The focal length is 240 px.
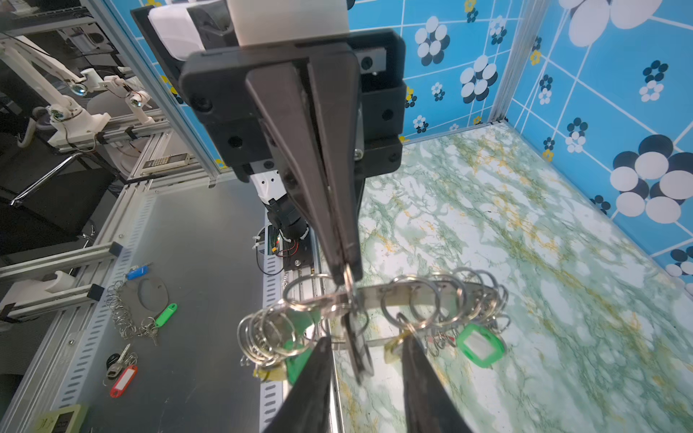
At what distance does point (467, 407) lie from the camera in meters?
0.401

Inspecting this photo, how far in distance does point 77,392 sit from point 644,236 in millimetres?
1209

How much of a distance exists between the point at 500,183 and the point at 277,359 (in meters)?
0.747

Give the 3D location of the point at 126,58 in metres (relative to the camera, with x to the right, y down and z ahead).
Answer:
(-0.531, -0.312, 0.534)

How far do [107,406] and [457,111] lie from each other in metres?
1.109

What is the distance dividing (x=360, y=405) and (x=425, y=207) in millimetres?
437

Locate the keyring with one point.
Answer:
(443, 296)

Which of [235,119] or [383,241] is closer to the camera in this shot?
[235,119]

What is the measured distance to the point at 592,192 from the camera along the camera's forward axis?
65.2cm

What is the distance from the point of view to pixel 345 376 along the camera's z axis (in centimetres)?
43.8

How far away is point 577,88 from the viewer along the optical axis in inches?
25.09

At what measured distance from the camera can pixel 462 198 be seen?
667 millimetres

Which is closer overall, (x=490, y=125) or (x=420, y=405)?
(x=420, y=405)

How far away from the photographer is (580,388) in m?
0.405

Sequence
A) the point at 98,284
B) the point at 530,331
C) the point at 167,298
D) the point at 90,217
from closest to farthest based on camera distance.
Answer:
the point at 530,331, the point at 167,298, the point at 98,284, the point at 90,217

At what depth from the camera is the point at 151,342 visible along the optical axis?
1.612 feet

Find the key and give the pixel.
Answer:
(358, 354)

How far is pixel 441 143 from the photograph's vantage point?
81.4 cm

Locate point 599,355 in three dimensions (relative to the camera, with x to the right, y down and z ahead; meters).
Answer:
(0.413, 0.244, 0.431)
